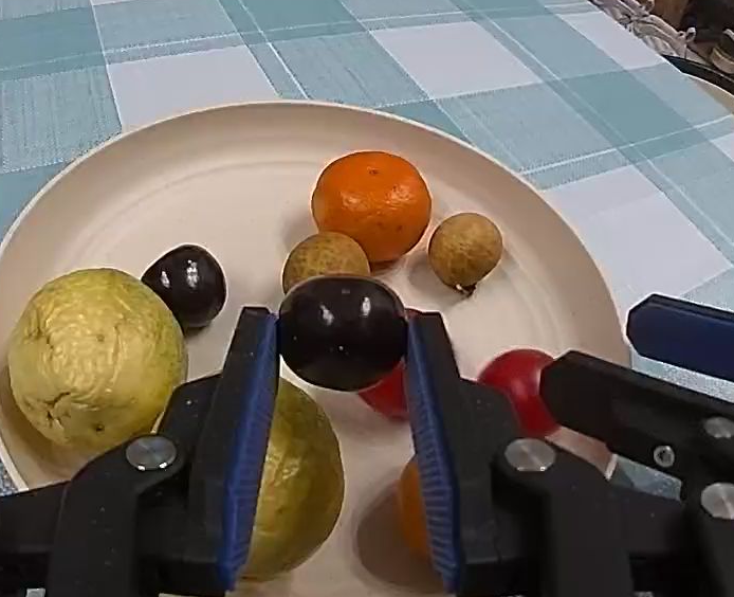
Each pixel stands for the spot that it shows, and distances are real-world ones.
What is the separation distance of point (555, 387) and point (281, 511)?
68 mm

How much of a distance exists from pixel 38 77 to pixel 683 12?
1.708m

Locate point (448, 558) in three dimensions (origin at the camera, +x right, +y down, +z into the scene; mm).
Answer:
(10, 31, 72)

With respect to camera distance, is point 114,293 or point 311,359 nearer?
point 311,359

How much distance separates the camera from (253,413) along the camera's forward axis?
9.2cm

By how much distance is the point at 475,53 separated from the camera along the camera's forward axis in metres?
0.389

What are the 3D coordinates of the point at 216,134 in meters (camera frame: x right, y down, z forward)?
(-0.065, -0.069, 0.268)

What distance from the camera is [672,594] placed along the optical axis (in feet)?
0.217

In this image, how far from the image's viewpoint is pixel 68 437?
161mm

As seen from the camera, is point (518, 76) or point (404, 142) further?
point (518, 76)

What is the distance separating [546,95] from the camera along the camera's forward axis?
0.368m

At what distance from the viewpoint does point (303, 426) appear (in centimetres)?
14.9

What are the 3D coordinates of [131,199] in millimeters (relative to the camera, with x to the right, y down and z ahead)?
(-94, -37, 247)

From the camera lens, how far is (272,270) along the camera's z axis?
0.803ft

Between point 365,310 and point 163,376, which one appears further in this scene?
point 163,376

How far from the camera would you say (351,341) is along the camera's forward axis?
0.399 feet

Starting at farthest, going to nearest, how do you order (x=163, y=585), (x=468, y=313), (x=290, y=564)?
(x=468, y=313), (x=290, y=564), (x=163, y=585)

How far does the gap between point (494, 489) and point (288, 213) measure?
20.1cm

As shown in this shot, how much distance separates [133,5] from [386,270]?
0.266m

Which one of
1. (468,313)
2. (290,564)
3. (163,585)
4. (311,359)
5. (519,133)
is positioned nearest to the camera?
(163,585)

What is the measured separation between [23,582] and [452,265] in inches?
7.61

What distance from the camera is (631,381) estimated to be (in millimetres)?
131

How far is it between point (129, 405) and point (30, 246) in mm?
87
